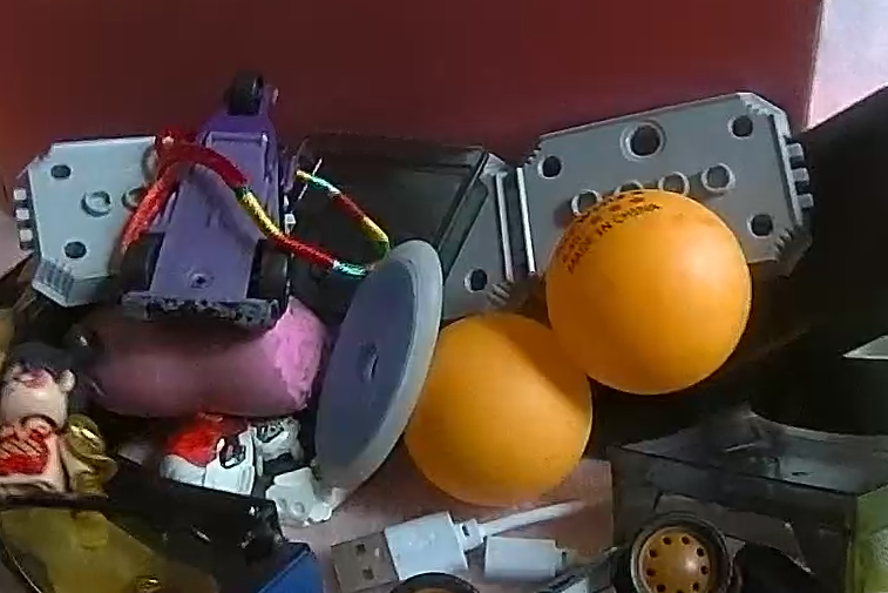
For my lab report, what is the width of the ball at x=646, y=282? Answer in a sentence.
The physical width of the ball at x=646, y=282 comes out to 3.9 cm.
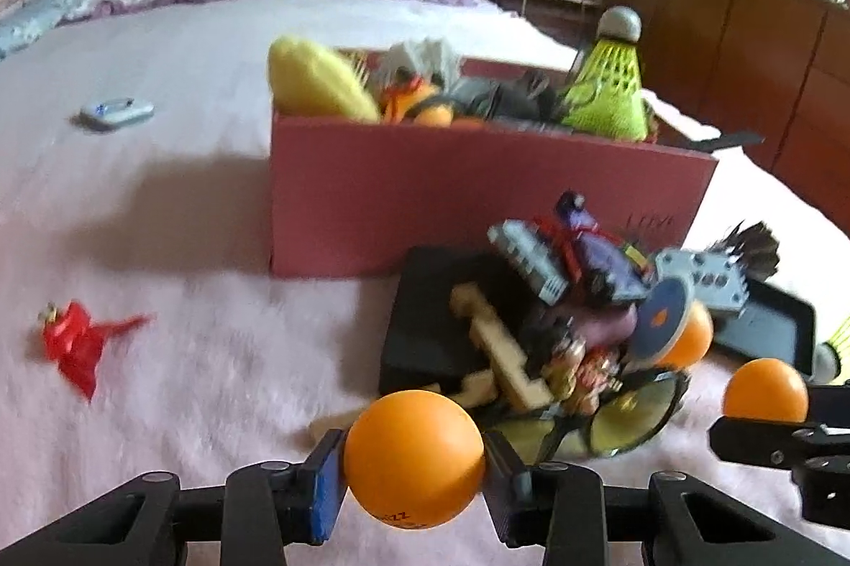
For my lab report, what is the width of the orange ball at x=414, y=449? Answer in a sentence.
The physical width of the orange ball at x=414, y=449 comes out to 3.4 cm.
